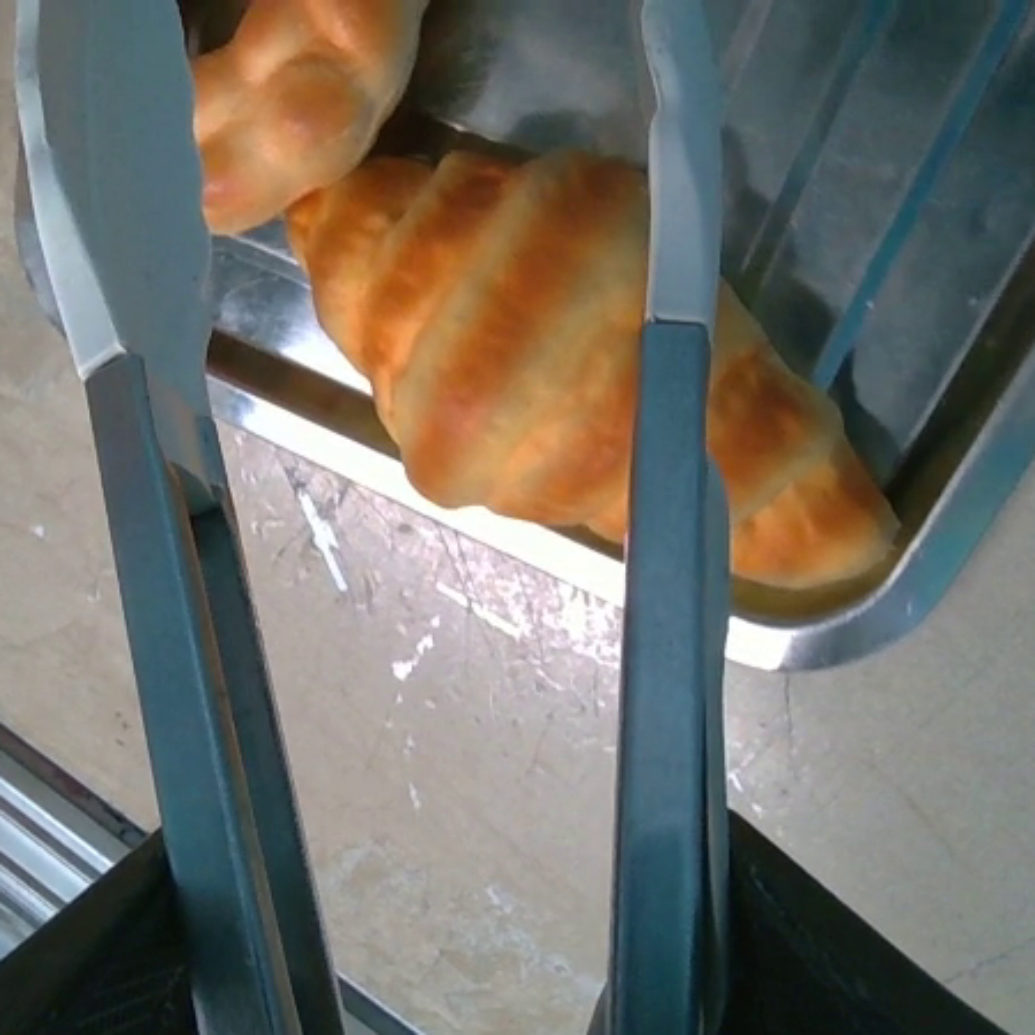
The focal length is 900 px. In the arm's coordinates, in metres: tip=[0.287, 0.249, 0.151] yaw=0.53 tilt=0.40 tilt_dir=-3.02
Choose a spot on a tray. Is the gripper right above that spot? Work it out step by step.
Tray: at (953, 166)
Going straight down, the gripper lands at: (637, 545)
Gap right in the picture: about 0.053 m
Gap up in the picture: about 0.074 m
Picture right, in the arm's axes = (cos(yaw), sin(yaw)) = (cos(0.53), sin(0.53)) = (0.863, 0.506)
Picture up, in the arm's axes = (-sin(yaw), cos(yaw)) = (-0.506, 0.863)
Move = gap right * picture right + gap up * picture up = 0.053 * (0.863, 0.506) + 0.074 * (-0.506, 0.863) = (0.008, 0.091) m
Goal = tip + move = (0.287, 0.249) + (0.008, 0.091) = (0.295, 0.340) m
Distance to move = sqrt(0.008^2 + 0.091^2) = 0.091 m
Lined up (within 0.02 m)? 0.091 >= 0.02, so no
